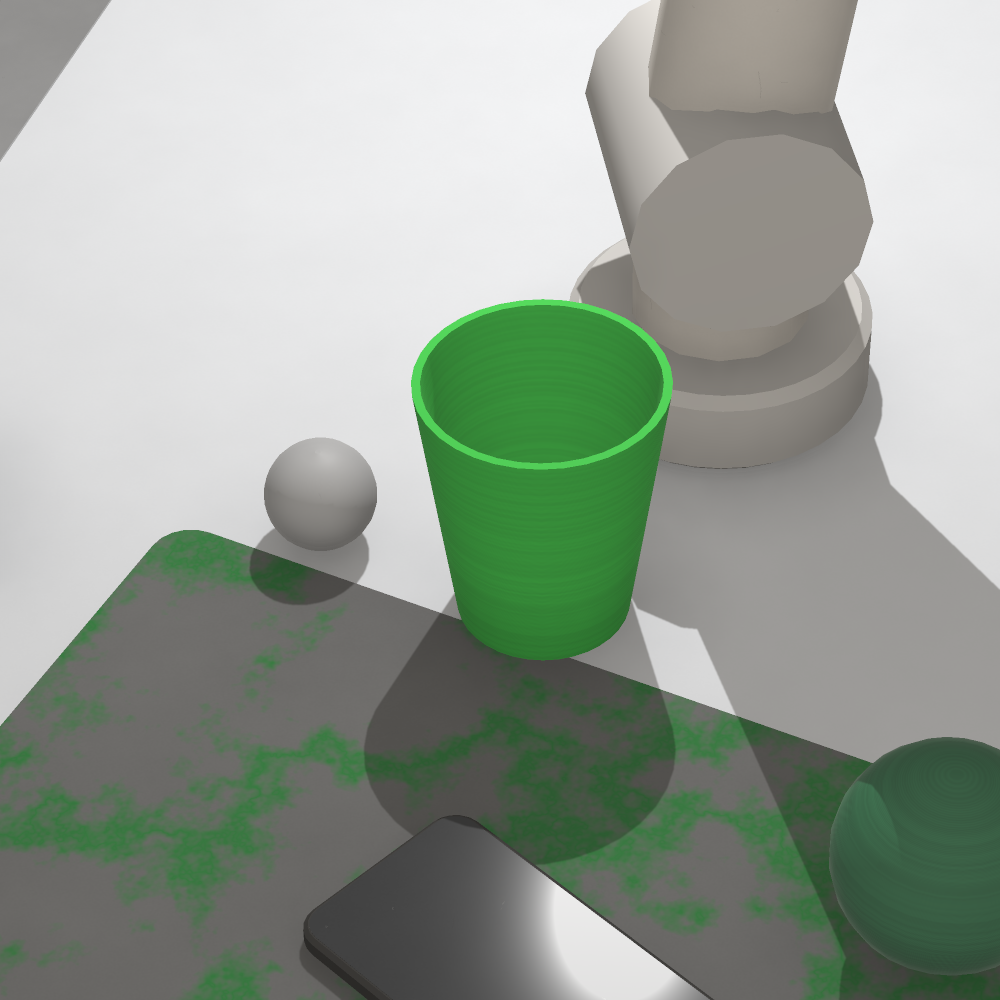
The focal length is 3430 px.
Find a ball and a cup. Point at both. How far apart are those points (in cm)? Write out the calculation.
Ball: at (320, 494), depth ≈ 118.6 cm
Cup: at (542, 521), depth ≈ 111.5 cm
Offset in the image plane ≈ 7.6 cm
Depth offset = 118.6 − 111.5 = 7.1 cm
Distance = √(offset in the image plane² + depth offset²) = √(7.6² + 7.1²) = 10.4 cm
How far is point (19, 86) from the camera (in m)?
2.721
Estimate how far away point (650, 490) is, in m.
1.140
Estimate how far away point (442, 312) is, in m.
1.311
